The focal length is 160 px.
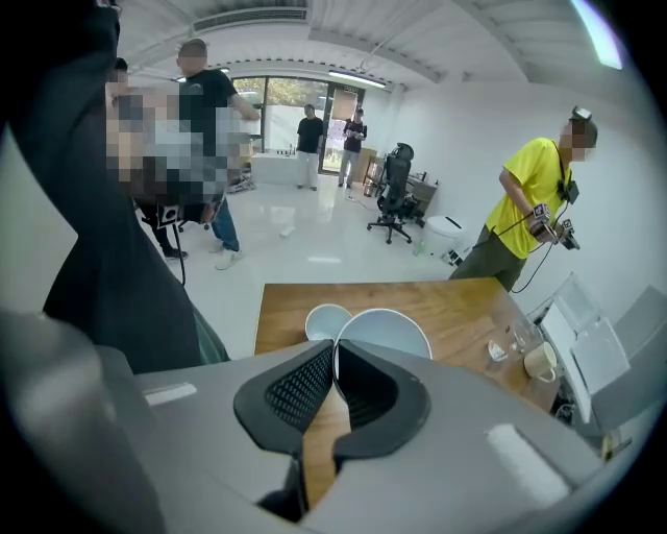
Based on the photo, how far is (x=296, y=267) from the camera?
1445 mm

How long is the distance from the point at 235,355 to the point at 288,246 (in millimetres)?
1135

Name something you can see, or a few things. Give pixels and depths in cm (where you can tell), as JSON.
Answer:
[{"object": "yellow shirt", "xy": [536, 172]}, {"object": "standing cup", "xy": [325, 322], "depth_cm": 26.1}, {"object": "held cup", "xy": [385, 333]}]

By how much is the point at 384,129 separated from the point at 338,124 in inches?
50.12

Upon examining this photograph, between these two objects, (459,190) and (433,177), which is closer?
(459,190)

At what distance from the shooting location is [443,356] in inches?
11.31

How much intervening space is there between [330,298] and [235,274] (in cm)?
122.7

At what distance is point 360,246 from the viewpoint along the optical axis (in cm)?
188.3

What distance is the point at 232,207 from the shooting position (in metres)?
2.088

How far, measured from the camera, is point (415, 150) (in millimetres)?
2697

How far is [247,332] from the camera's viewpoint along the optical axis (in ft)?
3.034

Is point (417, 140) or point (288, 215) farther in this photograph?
point (417, 140)

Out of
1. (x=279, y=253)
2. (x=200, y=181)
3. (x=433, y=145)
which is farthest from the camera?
(x=433, y=145)

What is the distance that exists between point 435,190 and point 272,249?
9.002ft

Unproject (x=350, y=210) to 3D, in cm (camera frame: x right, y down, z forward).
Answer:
(26.3, -92.1, 264.0)

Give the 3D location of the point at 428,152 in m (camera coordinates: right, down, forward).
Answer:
(1.764, -2.088, 2.352)

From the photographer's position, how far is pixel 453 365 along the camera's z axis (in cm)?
27.0

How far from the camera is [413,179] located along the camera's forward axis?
92.48 inches
